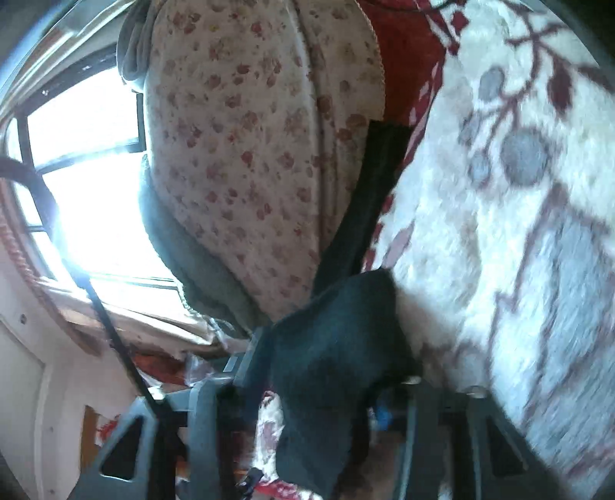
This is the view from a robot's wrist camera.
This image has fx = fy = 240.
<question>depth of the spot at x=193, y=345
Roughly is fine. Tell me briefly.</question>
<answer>In camera coordinates, the spot at x=193, y=345 has a depth of 118 cm.</answer>
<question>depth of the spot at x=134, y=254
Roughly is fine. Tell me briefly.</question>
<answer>In camera coordinates, the spot at x=134, y=254 has a depth of 134 cm.</answer>
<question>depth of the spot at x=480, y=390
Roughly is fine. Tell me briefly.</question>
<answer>In camera coordinates, the spot at x=480, y=390 has a depth of 7 cm.</answer>
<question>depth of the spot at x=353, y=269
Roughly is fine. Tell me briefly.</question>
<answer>In camera coordinates, the spot at x=353, y=269 has a depth of 27 cm.</answer>
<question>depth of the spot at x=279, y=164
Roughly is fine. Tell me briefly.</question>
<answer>In camera coordinates, the spot at x=279, y=164 has a depth of 36 cm.</answer>
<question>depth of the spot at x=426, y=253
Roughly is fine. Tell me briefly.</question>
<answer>In camera coordinates, the spot at x=426, y=253 has a depth of 13 cm.</answer>
